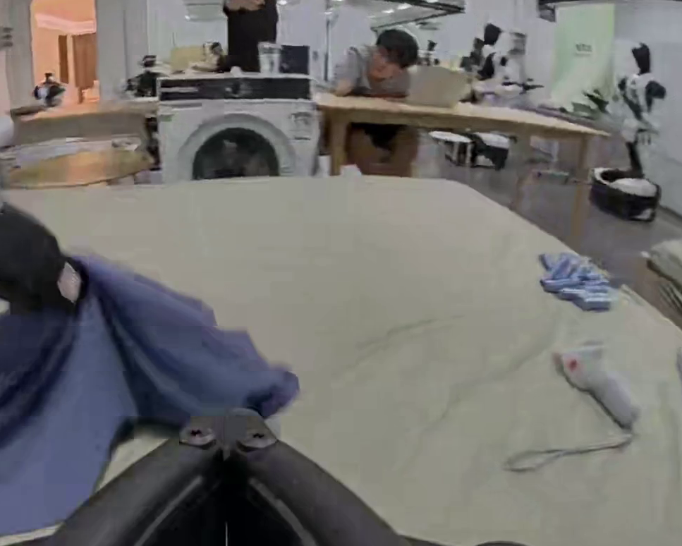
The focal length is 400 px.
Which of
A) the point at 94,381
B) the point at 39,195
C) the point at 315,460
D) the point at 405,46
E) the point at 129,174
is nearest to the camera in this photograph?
the point at 94,381

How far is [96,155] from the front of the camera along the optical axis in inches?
71.49

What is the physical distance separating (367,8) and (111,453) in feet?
29.78

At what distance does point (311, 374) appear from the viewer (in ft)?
1.30

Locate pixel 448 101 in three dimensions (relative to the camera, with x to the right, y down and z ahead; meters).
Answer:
(0.545, -0.779, 1.780)

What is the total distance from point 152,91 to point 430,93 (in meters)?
1.88

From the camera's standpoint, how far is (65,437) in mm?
244

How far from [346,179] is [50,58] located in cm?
663.2

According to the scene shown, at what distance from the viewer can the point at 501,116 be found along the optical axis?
174.7cm

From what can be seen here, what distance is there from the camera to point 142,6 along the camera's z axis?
4.54 m

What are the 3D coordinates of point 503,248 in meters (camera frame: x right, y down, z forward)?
(0.321, -0.041, 0.759)

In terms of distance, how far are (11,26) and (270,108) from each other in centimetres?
601.8

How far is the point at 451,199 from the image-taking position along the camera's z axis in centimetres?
102.8

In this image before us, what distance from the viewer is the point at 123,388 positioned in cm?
28.2

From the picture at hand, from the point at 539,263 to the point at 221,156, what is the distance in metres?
1.17

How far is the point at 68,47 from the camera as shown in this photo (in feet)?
15.50

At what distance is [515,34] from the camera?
542.7cm

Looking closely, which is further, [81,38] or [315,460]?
[81,38]

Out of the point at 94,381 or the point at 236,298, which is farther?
the point at 236,298

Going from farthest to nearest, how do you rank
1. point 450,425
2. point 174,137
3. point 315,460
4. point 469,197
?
point 174,137 > point 469,197 > point 450,425 > point 315,460

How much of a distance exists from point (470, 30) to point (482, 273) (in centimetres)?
677.0

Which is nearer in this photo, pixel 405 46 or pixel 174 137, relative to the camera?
pixel 174 137

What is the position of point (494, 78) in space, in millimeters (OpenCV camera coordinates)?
(1717, -1930, 3781)
